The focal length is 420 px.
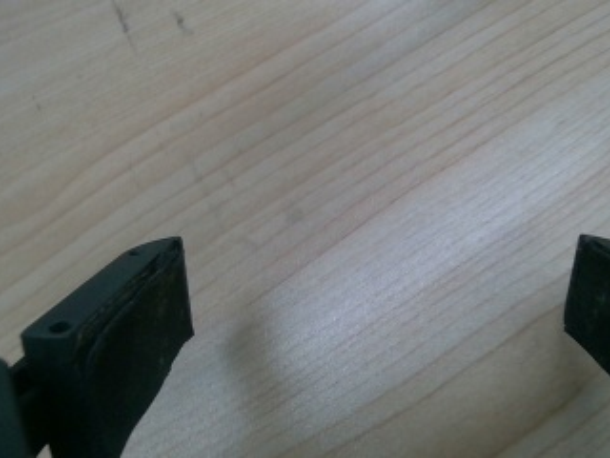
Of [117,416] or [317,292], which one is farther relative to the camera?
[317,292]

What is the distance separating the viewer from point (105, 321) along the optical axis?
6.5 centimetres

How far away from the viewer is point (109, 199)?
142 mm

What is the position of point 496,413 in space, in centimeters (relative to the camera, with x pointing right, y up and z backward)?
(4.6, -4.4, -9.6)

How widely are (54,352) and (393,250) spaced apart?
8.4 centimetres

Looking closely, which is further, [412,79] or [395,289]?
[412,79]

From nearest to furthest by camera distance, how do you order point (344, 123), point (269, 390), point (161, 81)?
point (269, 390) → point (344, 123) → point (161, 81)

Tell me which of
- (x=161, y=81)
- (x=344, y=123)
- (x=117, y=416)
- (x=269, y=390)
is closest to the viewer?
(x=117, y=416)

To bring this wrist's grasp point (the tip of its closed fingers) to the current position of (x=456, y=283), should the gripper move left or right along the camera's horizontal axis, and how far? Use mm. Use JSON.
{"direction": "right", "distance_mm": 24}

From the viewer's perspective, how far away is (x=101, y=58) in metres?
0.169

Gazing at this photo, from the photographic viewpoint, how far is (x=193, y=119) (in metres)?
0.149

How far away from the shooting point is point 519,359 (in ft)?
0.327

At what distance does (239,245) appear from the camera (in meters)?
0.127

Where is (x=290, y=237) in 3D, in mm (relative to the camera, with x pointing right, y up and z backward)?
(-4, -3, -124)

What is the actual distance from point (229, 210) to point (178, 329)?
52 mm

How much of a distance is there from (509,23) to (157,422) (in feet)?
0.550

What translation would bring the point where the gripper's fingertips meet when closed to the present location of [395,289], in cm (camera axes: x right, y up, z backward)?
(0.8, -0.9, 0.0)

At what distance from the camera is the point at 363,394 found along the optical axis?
104 mm

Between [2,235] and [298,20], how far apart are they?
0.423 feet

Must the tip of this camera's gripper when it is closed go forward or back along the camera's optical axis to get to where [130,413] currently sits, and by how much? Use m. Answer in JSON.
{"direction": "back", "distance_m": 0.042}

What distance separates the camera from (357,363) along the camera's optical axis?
10.7 centimetres

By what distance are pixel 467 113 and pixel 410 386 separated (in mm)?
85

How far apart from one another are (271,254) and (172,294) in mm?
42

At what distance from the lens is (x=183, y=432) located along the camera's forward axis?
10.9 cm

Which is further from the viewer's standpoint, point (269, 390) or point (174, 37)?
point (174, 37)

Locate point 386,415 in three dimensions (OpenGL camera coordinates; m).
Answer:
(0.020, -0.046, -0.101)

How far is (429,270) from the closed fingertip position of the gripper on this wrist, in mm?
18
